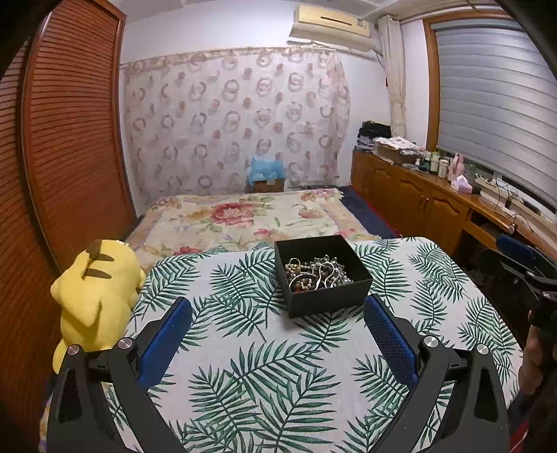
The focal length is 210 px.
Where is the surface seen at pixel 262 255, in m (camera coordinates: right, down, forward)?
(-0.032, 0.037, 0.428)

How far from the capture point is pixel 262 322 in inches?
11.67

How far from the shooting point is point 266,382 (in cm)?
21.7

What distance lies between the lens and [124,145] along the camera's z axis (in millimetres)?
1595

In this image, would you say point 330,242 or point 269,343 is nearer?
point 269,343

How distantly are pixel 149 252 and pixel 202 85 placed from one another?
1.690 meters

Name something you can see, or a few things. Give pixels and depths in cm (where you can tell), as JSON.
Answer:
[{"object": "yellow plush toy", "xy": [94, 296]}, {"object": "jewelry", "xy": [315, 274], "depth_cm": 35.4}, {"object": "open black box", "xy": [324, 300], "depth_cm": 29.1}, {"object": "leaf-print table", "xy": [265, 348], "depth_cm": 25.9}]

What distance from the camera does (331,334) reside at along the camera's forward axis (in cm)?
27.6

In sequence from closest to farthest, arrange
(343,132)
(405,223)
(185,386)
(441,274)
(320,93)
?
(185,386) → (441,274) → (405,223) → (320,93) → (343,132)

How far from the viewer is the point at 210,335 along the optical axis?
0.274 metres

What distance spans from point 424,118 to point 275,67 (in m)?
1.529

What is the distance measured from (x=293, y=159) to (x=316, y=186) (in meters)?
0.388

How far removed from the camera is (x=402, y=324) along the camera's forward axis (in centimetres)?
7.7

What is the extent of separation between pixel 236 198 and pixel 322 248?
3.728ft

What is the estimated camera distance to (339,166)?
2.253m

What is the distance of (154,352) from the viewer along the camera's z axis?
6.5cm

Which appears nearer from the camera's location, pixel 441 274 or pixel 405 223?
pixel 441 274

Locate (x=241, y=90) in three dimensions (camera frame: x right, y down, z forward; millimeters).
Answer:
(-357, -1407, 1678)
